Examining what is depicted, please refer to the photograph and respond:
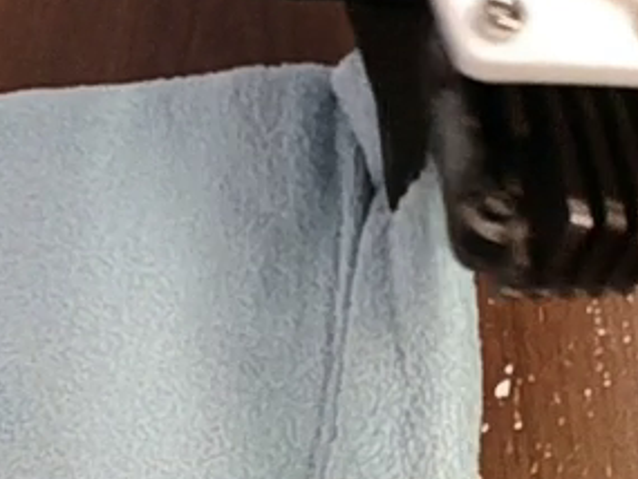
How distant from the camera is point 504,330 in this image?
0.713ft

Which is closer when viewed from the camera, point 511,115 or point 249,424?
point 511,115

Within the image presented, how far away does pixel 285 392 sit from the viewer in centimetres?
22.1

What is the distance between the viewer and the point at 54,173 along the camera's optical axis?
0.280m

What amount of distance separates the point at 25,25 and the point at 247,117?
0.140m

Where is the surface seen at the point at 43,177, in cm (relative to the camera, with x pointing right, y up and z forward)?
(-10.8, 2.3, 28.0)

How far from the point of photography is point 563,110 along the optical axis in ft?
0.324

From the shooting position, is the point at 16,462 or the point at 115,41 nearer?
the point at 16,462

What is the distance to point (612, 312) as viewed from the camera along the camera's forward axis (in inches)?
8.32

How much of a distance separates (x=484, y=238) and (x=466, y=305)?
0.111 meters

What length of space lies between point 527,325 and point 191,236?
0.372ft

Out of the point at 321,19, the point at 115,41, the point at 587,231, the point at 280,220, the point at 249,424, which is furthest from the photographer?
the point at 115,41

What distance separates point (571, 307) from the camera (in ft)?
0.705

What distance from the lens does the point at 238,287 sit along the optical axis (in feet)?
0.787

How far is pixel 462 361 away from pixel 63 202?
0.524ft

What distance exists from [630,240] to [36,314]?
0.700 feet

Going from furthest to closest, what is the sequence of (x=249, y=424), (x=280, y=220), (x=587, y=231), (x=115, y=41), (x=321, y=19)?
(x=115, y=41) > (x=321, y=19) > (x=280, y=220) > (x=249, y=424) > (x=587, y=231)

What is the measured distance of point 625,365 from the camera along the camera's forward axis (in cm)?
20.4

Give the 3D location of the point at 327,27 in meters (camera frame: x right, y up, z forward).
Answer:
(0.003, 0.081, 0.283)

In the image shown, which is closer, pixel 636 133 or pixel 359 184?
pixel 636 133

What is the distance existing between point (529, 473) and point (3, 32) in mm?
296

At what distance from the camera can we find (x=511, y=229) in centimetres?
9.7

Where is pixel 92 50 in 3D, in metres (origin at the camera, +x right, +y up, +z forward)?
(-0.098, 0.080, 0.308)
